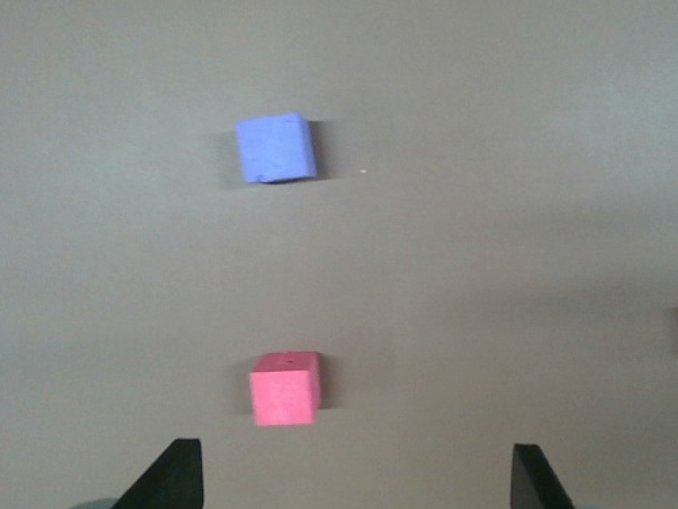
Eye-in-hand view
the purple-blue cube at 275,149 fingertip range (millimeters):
389
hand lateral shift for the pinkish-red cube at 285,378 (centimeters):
left: 9.8
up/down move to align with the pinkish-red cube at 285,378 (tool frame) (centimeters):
down: 7.5
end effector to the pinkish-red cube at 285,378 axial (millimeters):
365
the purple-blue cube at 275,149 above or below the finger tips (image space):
above
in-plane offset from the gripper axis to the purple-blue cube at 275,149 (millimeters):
left: 98, then up: 150
